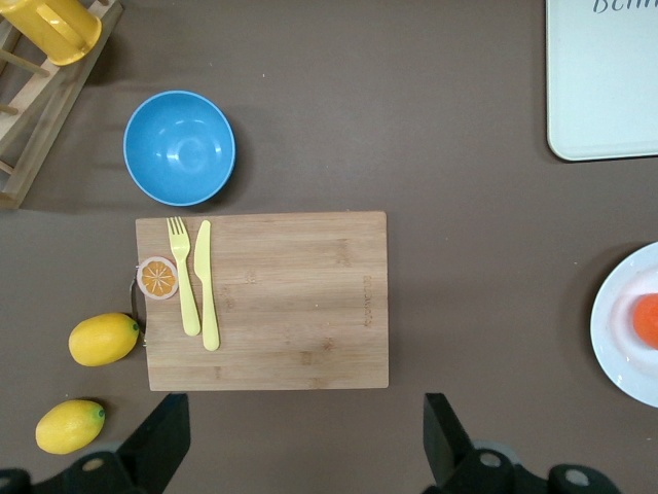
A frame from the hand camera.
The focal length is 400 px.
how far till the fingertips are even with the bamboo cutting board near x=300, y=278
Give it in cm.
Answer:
36.3cm.
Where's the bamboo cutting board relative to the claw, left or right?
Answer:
Left.
